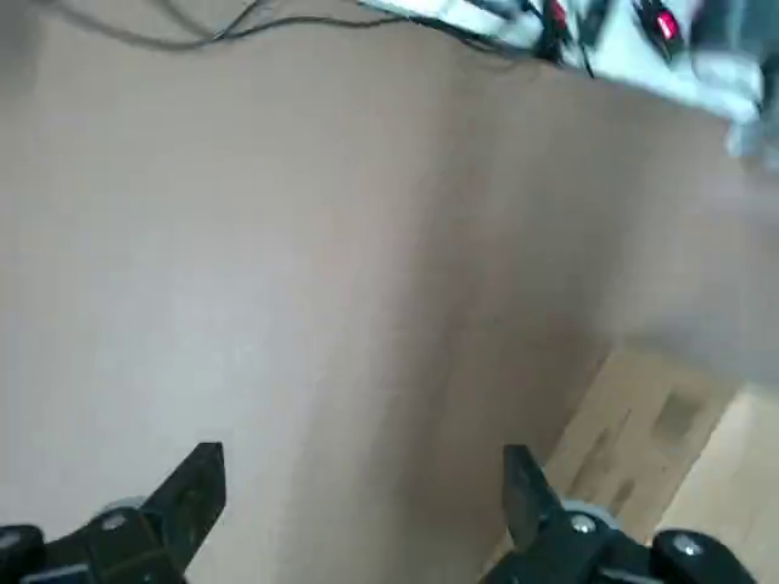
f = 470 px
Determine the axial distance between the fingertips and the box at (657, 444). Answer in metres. 0.304
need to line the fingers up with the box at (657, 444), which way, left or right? right
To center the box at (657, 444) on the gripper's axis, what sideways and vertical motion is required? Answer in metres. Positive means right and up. [0.270, -0.135]
